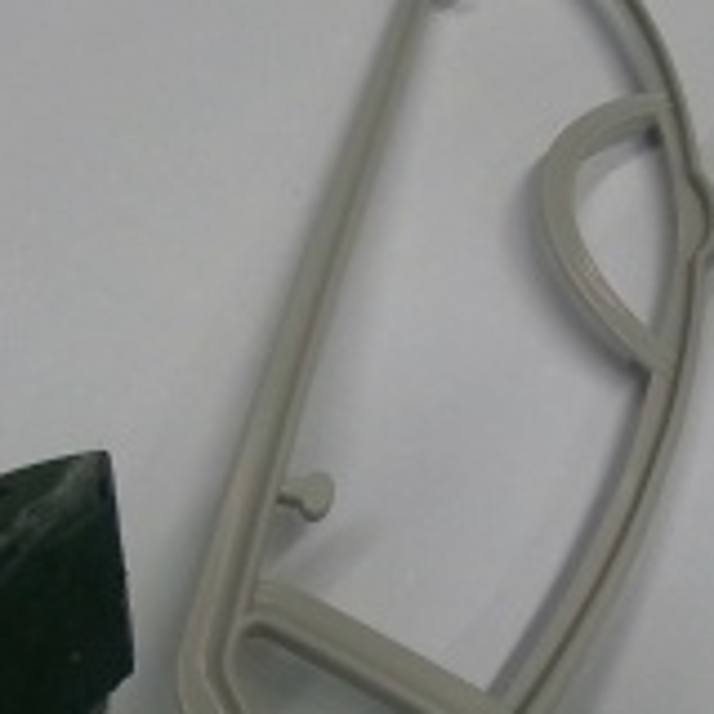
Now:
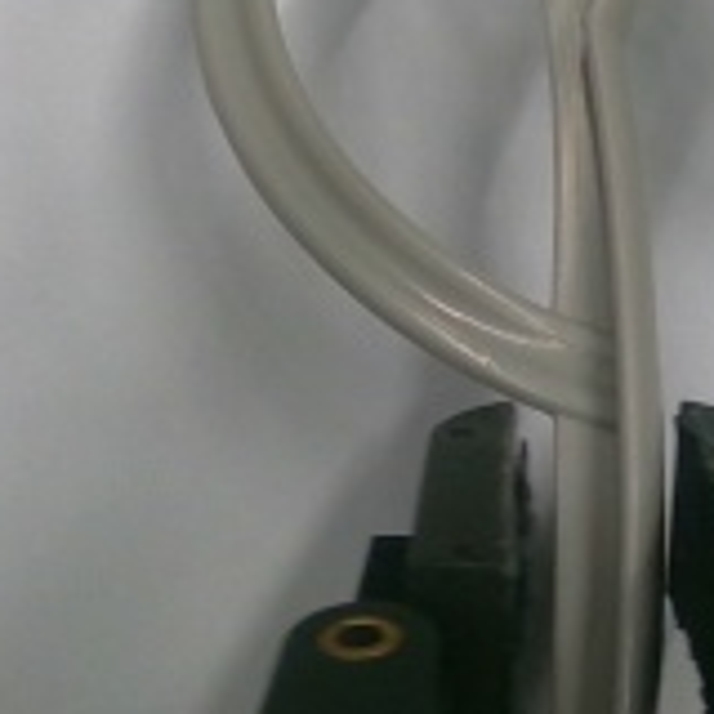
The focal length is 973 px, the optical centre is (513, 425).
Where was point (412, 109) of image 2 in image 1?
[602, 242]
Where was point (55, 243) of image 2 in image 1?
[420, 251]
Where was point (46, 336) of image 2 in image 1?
[408, 285]
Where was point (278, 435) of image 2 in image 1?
[506, 350]
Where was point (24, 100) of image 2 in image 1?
[418, 194]
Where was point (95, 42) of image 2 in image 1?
[456, 180]
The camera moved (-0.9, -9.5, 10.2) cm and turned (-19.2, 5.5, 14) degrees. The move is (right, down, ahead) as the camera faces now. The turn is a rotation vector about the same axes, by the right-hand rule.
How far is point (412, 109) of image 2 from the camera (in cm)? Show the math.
Match in image 1: (602, 242)
Lens distortion: small
With the camera's turn undone = (602, 242) rotated by (19.2, -5.5, -14) degrees = (417, -137)
Parallax in y = -137 − 109 = -246 px
Pixels from centre = -137 − 425 = -562 px
Depth = (focal length × move down − pixels from centre × move ahead) ÷ parallax = (973 × (-9.5) − (-562) × 10.2) ÷ (-246) = (-9243.5 − (-5732.4)) ÷ (-246) = -3511.1 ÷ (-246) = 14.3 cm
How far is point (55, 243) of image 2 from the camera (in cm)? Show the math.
Match in image 1: (420, 251)
Lens distortion: small
With the camera's turn undone = (420, 251) rotated by (19.2, -5.5, -14) degrees = (218, -79)
Parallax in y = -79 − 243 = -322 px
Pixels from centre = -79 − 425 = -504 px
Depth = (focal length × move down − pixels from centre × move ahead) ÷ parallax = (973 × (-9.5) − (-504) × 10.2) ÷ (-322) = (-9243.5 − (-5140.8)) ÷ (-322) = -4102.7 ÷ (-322) = 12.7 cm
